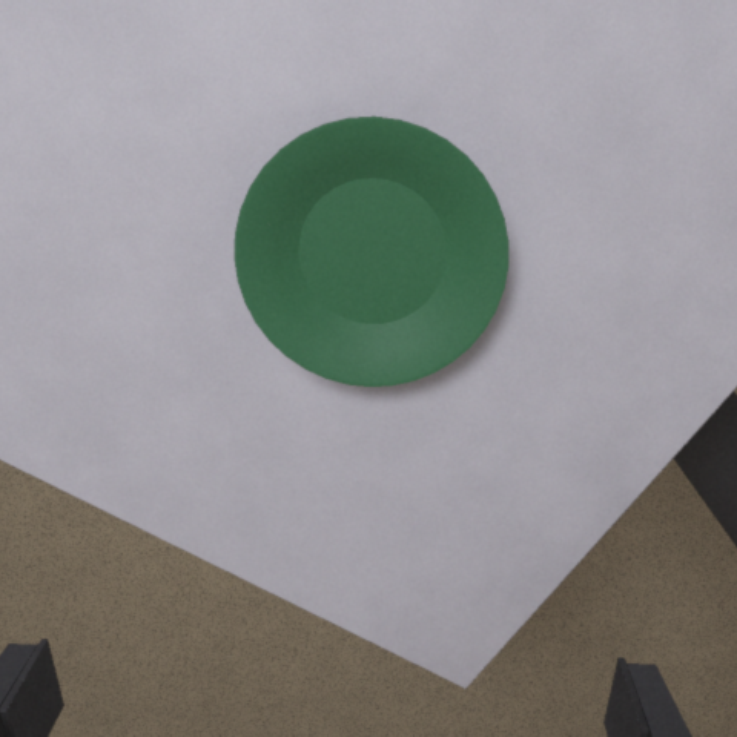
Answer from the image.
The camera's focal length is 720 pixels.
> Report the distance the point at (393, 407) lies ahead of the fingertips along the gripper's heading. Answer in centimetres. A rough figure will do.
31cm.
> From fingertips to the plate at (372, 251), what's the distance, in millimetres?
311mm.
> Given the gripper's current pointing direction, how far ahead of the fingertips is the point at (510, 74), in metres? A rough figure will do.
0.32m.
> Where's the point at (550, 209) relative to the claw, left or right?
Right.
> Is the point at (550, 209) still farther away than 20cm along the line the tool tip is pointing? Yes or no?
Yes.
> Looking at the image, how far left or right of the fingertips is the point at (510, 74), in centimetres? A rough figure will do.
Right by 7cm.
